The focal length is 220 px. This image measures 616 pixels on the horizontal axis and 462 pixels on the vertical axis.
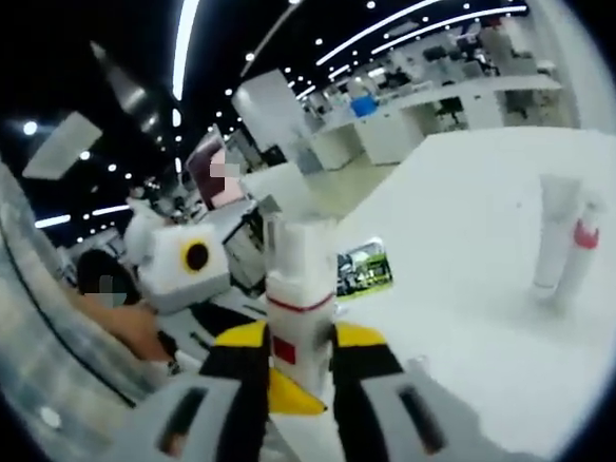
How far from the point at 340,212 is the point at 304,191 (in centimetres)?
48.7

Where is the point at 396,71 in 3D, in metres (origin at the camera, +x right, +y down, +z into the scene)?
(2.178, -3.847, 4.002)

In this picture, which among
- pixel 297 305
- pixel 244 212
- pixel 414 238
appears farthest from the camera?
pixel 244 212

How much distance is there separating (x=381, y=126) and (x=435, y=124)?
0.892 m

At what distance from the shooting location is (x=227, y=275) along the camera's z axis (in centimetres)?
18.4

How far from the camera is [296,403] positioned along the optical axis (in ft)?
0.342

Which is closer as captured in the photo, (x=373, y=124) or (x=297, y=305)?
(x=297, y=305)

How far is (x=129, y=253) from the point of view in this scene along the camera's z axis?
0.136 metres

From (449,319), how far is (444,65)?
551.0 cm

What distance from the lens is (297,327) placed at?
95mm

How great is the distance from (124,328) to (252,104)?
4890mm

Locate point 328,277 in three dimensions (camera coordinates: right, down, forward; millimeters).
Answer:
(9, 21, 98)

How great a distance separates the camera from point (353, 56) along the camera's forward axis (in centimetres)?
420.5

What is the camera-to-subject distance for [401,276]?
375mm

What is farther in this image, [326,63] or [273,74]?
[326,63]

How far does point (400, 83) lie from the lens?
160.80 inches

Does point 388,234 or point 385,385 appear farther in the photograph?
point 388,234

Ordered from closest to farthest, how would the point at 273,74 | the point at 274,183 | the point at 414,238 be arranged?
1. the point at 414,238
2. the point at 274,183
3. the point at 273,74

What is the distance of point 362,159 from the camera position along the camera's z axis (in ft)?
11.780

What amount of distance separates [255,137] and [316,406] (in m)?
5.226

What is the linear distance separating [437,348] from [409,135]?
2625mm

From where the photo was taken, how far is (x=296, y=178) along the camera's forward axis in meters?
2.110

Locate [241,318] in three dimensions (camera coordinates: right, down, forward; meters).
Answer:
(-0.054, 0.071, 0.164)
